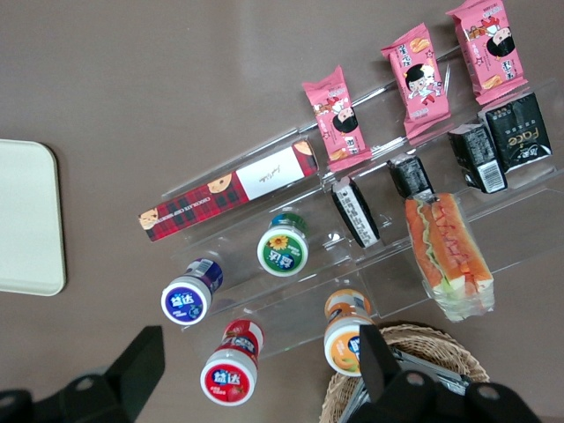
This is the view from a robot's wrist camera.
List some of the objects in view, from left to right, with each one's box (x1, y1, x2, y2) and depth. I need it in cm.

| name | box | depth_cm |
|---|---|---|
| white plastic tray | [0, 139, 65, 296] | 58.7 |
| red plaid cookie box | [138, 140, 318, 241] | 40.0 |
| clear acrylic display stand | [163, 48, 564, 360] | 49.7 |
| pink snack packet | [302, 65, 372, 172] | 42.2 |
| wicker basket | [320, 323, 489, 423] | 51.7 |
| black snack pouch | [331, 176, 380, 248] | 37.1 |
| pink snack packet | [382, 24, 450, 138] | 40.4 |
| black snack pouch | [387, 153, 434, 200] | 35.9 |
| wrapped sandwich | [405, 193, 494, 322] | 26.9 |
| pink snack packet | [447, 0, 528, 105] | 39.1 |
| black snack pouch | [448, 124, 508, 194] | 34.8 |
| black snack pouch | [479, 93, 552, 172] | 36.1 |

